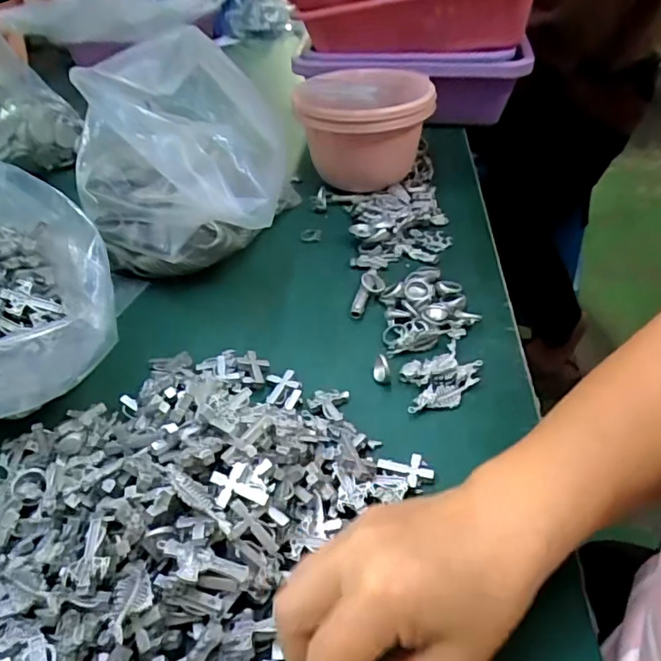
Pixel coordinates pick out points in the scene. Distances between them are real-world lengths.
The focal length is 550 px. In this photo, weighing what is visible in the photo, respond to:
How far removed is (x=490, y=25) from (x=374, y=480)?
54.5cm

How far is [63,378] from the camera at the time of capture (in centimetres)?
35.9

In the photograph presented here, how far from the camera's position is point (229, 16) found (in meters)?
1.131

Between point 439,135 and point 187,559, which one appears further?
point 439,135

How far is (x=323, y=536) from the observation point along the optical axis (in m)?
0.311

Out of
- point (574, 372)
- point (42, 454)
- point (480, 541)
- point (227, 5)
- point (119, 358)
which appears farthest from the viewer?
point (574, 372)

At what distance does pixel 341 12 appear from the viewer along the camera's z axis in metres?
0.613

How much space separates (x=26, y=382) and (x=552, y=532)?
1.061 ft

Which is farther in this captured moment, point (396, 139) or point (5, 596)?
point (396, 139)

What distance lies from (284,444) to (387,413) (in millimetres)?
92

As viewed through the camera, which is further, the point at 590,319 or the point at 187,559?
the point at 590,319

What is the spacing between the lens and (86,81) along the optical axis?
0.422 meters

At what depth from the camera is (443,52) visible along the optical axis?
63.7 cm

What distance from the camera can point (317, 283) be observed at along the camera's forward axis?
51.7 centimetres

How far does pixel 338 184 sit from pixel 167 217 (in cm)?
27.7

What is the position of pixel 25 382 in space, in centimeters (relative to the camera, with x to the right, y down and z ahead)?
(-19.9, 3.4, 36.2)

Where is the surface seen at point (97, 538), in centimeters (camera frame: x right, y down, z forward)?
(-11.4, 10.2, 27.0)

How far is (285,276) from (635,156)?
1801mm

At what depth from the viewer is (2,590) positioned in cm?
25.6

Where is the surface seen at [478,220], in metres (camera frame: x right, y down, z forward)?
(0.151, -0.112, 0.564)

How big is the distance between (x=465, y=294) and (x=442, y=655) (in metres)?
0.309

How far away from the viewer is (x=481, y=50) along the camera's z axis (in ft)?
2.043

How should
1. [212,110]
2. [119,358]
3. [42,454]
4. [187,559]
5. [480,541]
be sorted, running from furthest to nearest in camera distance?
[212,110] > [119,358] > [42,454] > [187,559] > [480,541]
